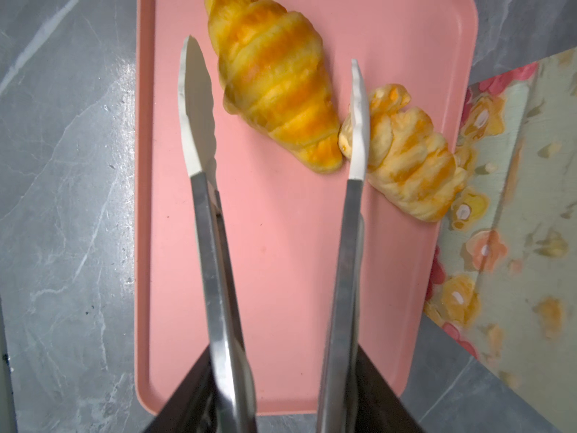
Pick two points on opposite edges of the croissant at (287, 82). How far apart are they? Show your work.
Physical size ~ 7.7 cm
Edges: (223, 95), (329, 74)
Apparent size = sqrt((329 - 223)**2 + (95 - 74)**2) = 108 px
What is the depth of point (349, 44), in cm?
20.6
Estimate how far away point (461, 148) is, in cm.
23.5
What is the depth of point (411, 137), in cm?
18.0
